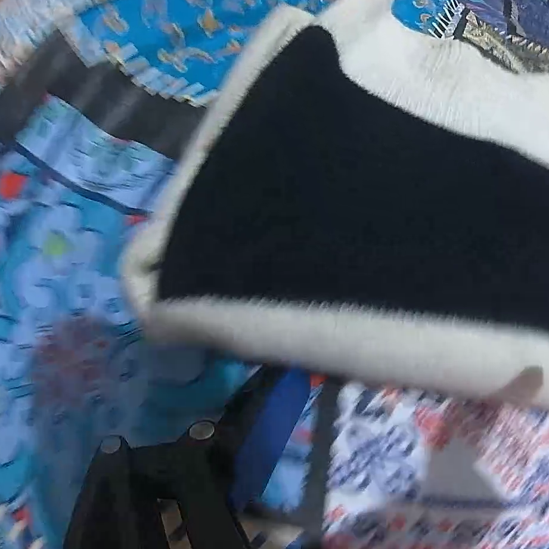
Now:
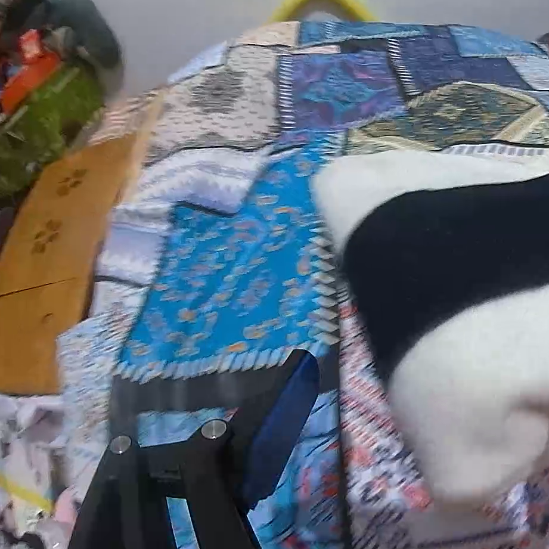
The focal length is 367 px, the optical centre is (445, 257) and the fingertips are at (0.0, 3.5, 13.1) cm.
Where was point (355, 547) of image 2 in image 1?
[331, 478]
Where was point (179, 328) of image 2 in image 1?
[183, 29]
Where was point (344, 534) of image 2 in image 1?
[315, 451]
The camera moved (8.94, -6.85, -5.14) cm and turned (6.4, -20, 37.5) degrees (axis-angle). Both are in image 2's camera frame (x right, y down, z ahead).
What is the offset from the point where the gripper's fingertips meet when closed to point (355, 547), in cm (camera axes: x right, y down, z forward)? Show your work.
In image 1: (331, 478)
Lens distortion: too large to triangulate
Depth: about 13.3 cm
Right of the camera: about -4.4 cm
Down from the camera: about 14.1 cm
From the fingertips = (right, down, depth) - fingertips = (-4.4, 14.1, 13.3) - (0.0, 3.5, 13.1) = (-4.4, 10.6, 0.2) cm
Between the fingers? no
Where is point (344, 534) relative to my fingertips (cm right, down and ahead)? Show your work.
In image 1: (315, 451)
Lens distortion: too large to triangulate
Depth: about 13.9 cm
Right of the camera: about -5.0 cm
Down from the camera: about 13.8 cm
From the fingertips = (right, down, depth) - fingertips = (-5.0, 13.8, 13.9) - (0.0, 3.5, 13.1) = (-5.0, 10.3, 0.8) cm
Between the fingers? no
